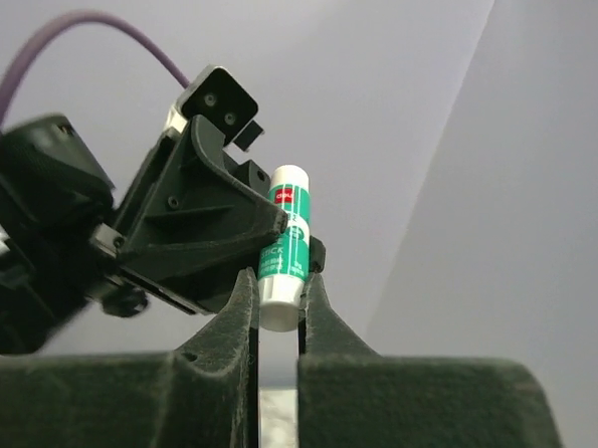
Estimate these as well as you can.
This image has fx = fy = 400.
Am I right that the spot at (499, 76) is closer to the camera than the spot at (7, 26), or not? Answer: no
i need the depth for the spot at (446, 356) Answer: Approximately 74.2 centimetres.
What distance separates the spot at (360, 230) from the camera? Answer: That's 84.0 centimetres.
How far away does the spot at (574, 271) sit from the point where this was shot? Answer: 56.6 centimetres from the camera.
What is the distance between the camera and the spot at (379, 308)? Answer: 93.4 centimetres or so.
Please tell me the depth of the spot at (477, 198) as seen from the camera. Answer: Depth: 73.3 centimetres.
Estimate the true distance between the spot at (360, 230) and the spot at (574, 271). Answer: It comes to 39.2 centimetres.
